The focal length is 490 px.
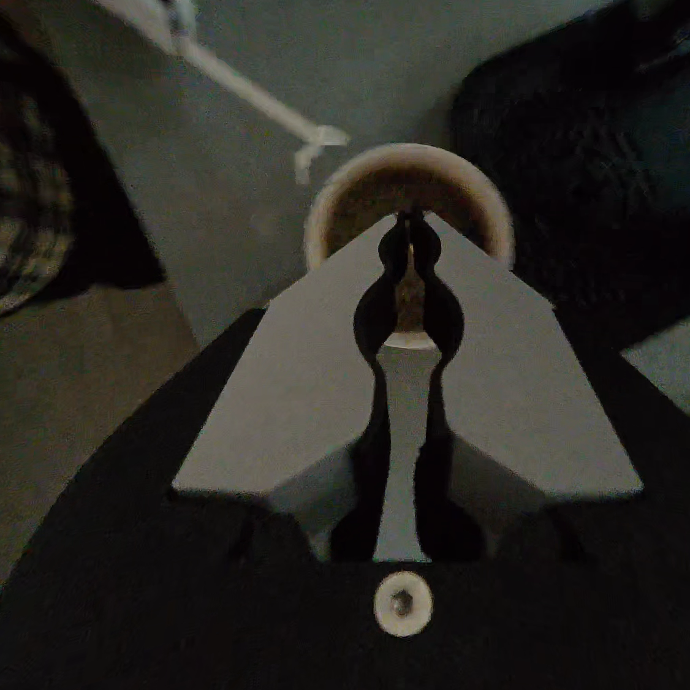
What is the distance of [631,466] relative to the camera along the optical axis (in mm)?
66

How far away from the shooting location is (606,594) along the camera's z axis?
0.052 m

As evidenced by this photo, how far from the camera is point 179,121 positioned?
31.2cm

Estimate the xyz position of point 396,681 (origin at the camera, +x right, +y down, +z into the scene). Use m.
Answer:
(0.005, 0.029, 0.050)

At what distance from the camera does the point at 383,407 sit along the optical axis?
79 mm

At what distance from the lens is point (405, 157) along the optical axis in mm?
208

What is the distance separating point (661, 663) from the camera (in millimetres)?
48

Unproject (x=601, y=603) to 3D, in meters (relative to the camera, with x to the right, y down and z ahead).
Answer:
(0.026, 0.025, 0.052)

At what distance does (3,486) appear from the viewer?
1.399 metres

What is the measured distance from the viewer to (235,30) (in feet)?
0.982

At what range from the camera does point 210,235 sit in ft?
1.063
